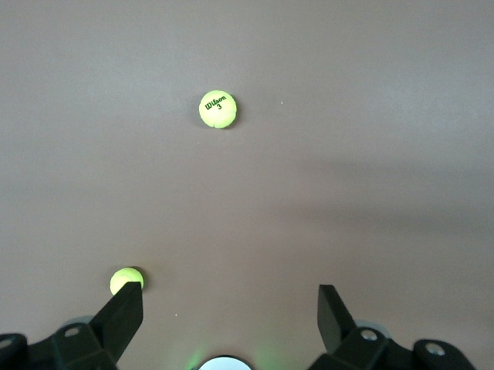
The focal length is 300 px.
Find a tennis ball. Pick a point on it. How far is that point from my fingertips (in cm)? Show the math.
Where the fingertips would meet: at (230, 301), depth ≈ 16.4 cm
Tennis ball: at (217, 107), depth ≈ 53.6 cm
Ahead = object depth - fingertip depth = 53.6 - 16.4 = 37.2 cm
Right of the fingertips ≈ -4.7 cm
Down from the fingertips ≈ -20.7 cm
Straight-line distance = sqrt(ahead^2 + right^2 + down^2) = sqrt(37.2^2 + (-4.7)^2 + (-20.7)^2) = 42.8 cm
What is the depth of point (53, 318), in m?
0.709
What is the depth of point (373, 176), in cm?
61.2
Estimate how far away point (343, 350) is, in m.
0.098
